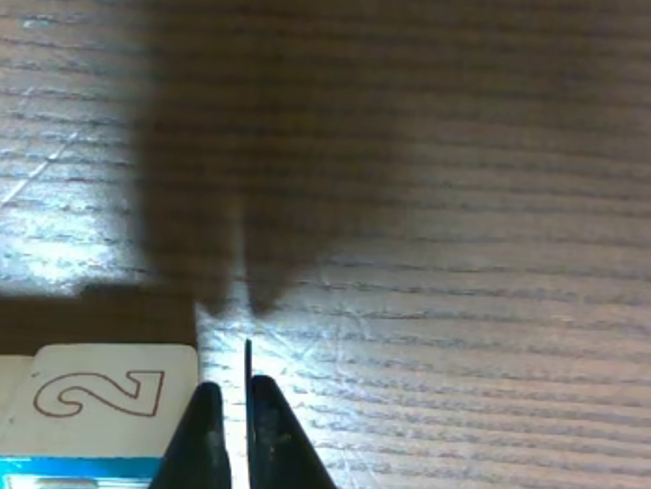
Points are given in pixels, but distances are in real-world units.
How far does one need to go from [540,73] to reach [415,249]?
3.4 cm

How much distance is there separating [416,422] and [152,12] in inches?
3.50

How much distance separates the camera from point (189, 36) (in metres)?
0.09

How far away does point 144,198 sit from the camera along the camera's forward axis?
0.10 m

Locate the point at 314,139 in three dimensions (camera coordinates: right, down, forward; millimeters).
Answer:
(-2, -17, 99)

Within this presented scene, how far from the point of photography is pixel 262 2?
9.0 cm

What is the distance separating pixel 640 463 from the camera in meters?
0.13

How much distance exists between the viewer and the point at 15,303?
103 millimetres

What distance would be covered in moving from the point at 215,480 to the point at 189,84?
2.31 inches

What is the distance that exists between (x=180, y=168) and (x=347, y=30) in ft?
0.11

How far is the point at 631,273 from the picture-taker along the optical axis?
116 mm

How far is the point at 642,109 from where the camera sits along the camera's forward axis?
105mm

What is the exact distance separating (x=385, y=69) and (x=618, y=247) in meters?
0.05

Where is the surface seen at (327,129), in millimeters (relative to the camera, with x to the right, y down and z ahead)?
(0, -19, 99)

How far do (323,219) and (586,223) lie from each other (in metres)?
0.04

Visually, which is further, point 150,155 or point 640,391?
point 640,391

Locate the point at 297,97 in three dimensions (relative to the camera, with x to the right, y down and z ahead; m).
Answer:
(-0.005, -0.023, 0.097)

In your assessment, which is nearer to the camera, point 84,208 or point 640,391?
point 84,208

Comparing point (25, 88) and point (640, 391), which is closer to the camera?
point (25, 88)

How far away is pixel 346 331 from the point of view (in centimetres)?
11.3

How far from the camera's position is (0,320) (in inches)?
4.10
